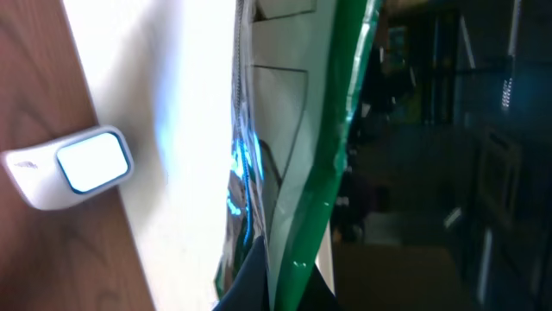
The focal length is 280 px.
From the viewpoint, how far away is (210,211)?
472mm

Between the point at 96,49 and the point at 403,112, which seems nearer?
the point at 96,49

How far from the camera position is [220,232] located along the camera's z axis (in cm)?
48.0

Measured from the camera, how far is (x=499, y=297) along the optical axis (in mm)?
1677

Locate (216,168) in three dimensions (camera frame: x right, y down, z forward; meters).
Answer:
(-0.090, 0.023, 0.442)

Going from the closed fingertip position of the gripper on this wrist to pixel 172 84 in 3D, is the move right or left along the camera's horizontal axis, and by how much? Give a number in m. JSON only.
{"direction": "left", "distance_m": 0.152}

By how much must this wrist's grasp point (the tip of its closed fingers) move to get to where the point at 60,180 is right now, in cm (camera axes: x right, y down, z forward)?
(-28.0, -0.1, 27.0)

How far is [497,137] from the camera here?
4.691 feet

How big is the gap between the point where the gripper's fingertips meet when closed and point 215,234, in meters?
0.417

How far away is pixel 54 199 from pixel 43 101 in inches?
5.76

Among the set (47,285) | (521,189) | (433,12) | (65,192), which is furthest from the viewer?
(521,189)

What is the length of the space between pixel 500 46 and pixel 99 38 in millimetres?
1642

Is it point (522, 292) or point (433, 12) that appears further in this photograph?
point (522, 292)

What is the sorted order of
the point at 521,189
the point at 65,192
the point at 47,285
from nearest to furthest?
the point at 65,192
the point at 47,285
the point at 521,189

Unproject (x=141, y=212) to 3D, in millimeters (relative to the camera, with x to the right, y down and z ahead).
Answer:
(-246, 108, 522)

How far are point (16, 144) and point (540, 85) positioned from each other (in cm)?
188.8

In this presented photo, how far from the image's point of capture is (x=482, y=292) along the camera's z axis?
1697 millimetres

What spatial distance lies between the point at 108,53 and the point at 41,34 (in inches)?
3.34

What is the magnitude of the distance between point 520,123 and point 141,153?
5.654 ft

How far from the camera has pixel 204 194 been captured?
46.5cm

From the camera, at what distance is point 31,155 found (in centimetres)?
34.8

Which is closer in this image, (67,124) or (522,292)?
(67,124)

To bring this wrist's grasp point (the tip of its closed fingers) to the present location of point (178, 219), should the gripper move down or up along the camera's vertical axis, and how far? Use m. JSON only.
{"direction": "down", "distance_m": 0.083}

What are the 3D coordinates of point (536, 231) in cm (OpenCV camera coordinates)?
(143.4, 42.4, 151.5)

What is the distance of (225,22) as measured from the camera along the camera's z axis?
0.368 m

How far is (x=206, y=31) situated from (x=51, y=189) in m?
0.294

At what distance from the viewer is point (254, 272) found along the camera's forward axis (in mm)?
71
